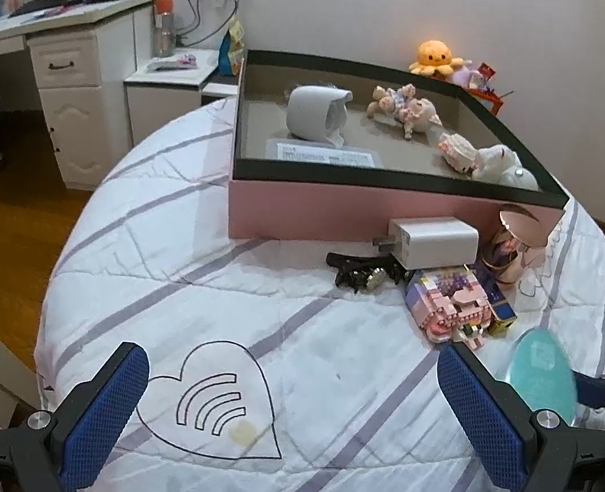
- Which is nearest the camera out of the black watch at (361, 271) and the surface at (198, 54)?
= black watch at (361, 271)
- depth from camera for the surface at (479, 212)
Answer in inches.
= 9.0
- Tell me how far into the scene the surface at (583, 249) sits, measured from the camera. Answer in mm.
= 283
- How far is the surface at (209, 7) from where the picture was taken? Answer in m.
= 1.128
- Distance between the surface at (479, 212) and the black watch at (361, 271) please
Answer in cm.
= 10.3
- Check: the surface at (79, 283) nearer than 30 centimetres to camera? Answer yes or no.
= Yes.
